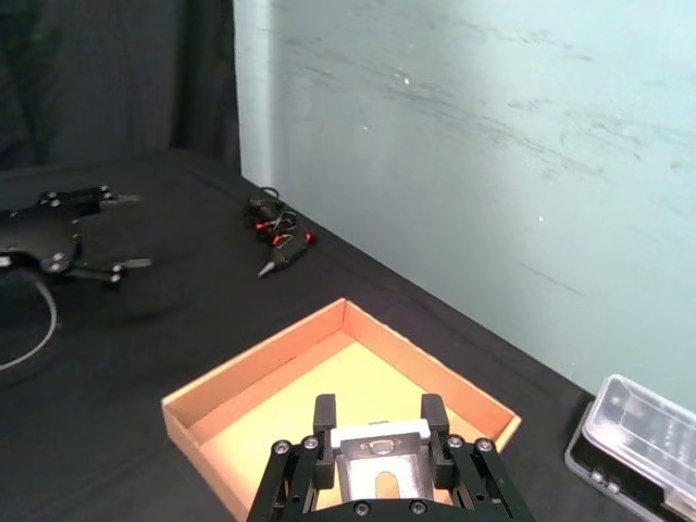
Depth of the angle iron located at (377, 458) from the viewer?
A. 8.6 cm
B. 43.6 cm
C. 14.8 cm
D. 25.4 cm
C.
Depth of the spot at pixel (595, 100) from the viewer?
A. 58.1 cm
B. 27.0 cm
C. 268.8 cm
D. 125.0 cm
A.
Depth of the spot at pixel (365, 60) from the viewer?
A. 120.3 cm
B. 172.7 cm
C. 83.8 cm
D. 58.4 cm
C.
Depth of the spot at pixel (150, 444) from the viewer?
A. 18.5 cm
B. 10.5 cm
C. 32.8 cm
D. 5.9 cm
C.
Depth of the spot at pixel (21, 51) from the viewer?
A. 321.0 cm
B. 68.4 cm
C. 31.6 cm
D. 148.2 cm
B.
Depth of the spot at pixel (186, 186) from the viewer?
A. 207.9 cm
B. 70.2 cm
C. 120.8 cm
B.
